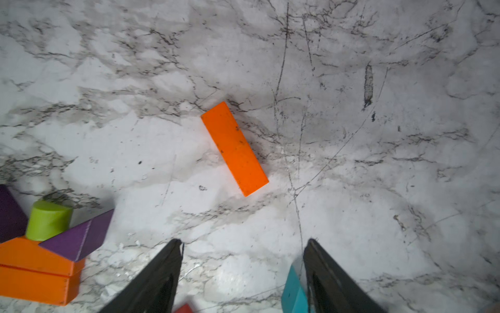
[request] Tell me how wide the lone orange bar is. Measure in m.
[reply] roughly 0.029 m
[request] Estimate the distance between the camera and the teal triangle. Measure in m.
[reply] roughly 0.167 m
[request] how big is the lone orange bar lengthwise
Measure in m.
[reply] roughly 0.089 m
